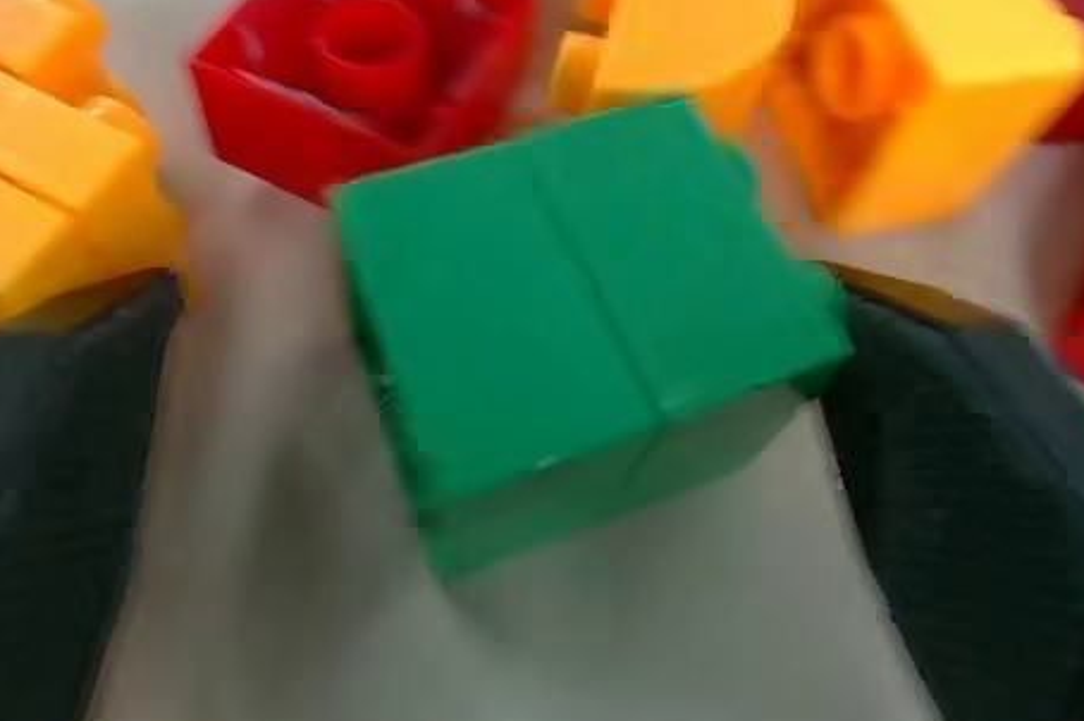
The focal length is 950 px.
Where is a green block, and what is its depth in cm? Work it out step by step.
Pixel: (581, 328)
Opposite edges: (380, 386), (787, 251)
Span in pixels = sqrt((787 - 380)^2 + (386 - 251)^2) = 429 px
Actual span: about 3.9 cm
Depth = focal length * actual span / span in pixels = 950 * 3.9 / 429 = 8.6 cm
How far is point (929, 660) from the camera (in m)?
0.075
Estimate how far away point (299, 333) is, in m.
0.111
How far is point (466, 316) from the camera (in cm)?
7.9
